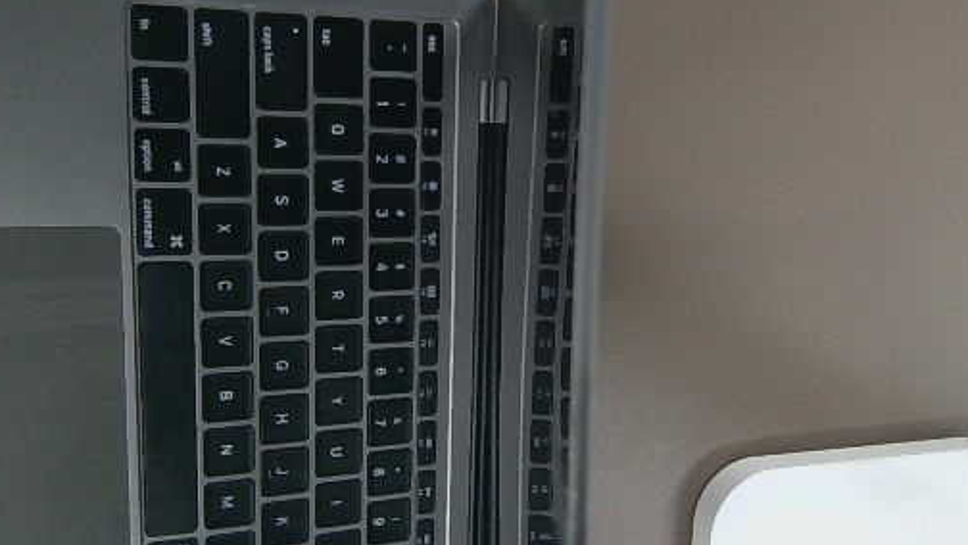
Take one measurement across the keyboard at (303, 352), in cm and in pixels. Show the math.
Real size: about 10.3 cm
Edge pixels: (139, 352), (446, 352)
Size in the image = 446 - 139 = 307 px
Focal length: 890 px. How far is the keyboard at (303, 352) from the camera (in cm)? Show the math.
Distance from the camera = focal length * real size / size in the image = 890 * 10.3 / 307 = 29.9 cm
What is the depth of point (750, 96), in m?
0.36
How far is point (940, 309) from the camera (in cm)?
40.7
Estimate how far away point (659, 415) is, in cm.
36.8
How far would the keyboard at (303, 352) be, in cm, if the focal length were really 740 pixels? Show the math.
Distance from the camera = focal length * real size / size in the image = 740 * 10.3 / 307 = 24.8 cm
